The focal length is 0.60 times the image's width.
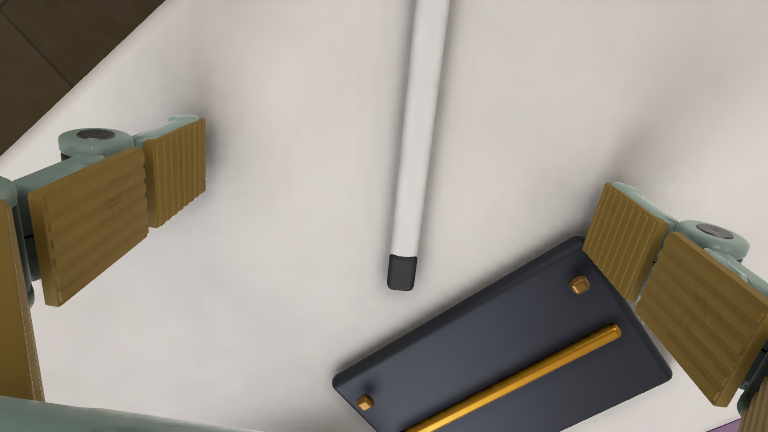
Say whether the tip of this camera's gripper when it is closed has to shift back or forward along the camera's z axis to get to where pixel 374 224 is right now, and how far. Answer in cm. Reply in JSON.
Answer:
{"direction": "forward", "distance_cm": 2.0}

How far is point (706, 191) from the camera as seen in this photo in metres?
0.207

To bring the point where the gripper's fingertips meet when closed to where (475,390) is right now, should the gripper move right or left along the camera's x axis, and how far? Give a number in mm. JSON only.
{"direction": "right", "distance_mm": 40}

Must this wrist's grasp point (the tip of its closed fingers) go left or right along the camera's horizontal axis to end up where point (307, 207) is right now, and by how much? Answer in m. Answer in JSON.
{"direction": "left", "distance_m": 0.043}

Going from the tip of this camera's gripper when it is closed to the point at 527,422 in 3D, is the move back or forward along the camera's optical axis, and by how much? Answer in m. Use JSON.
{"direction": "forward", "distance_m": 0.052}

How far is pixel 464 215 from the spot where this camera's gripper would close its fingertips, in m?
0.036

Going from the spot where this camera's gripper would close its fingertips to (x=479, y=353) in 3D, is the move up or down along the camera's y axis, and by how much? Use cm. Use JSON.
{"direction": "down", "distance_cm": 8.1}

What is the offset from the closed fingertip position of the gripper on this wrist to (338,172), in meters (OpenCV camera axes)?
(-0.028, -0.007, 0.010)

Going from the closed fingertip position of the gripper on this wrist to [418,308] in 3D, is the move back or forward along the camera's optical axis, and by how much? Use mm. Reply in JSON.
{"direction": "forward", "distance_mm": 37}

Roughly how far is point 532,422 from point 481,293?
0.279 feet

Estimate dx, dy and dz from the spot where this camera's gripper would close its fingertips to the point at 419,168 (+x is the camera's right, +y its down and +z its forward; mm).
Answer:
(7, -8, -1)

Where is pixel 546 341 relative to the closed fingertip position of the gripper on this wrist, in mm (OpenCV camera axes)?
(72, 74, 30)

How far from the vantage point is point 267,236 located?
0.224m

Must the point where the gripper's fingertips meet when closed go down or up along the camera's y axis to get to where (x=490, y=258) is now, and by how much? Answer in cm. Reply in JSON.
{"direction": "down", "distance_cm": 3.2}

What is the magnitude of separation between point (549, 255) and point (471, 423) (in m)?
0.106

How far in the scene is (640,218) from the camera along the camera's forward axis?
16.9 cm

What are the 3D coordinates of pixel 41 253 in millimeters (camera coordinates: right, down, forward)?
(-85, 9, 116)

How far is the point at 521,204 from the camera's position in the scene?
0.698 ft

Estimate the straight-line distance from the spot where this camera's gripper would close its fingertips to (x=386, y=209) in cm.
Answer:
2.0

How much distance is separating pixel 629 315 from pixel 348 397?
147 mm
